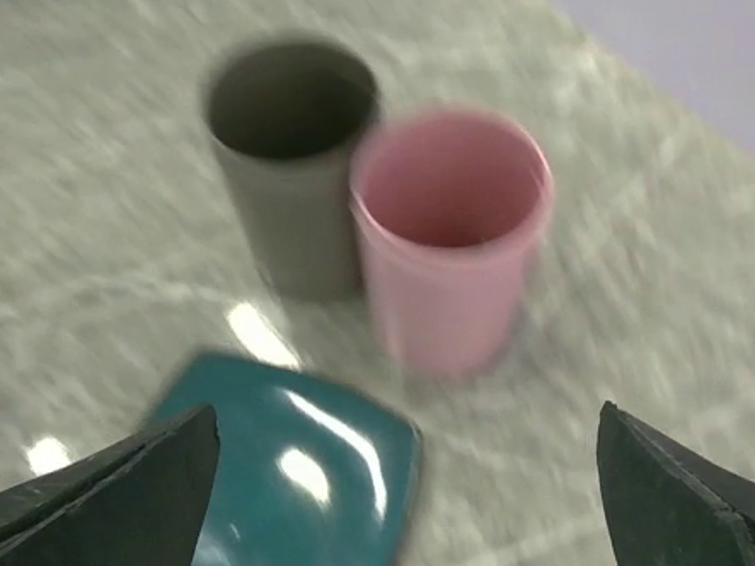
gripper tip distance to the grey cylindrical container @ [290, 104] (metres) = 0.35
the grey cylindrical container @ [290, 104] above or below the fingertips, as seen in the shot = above
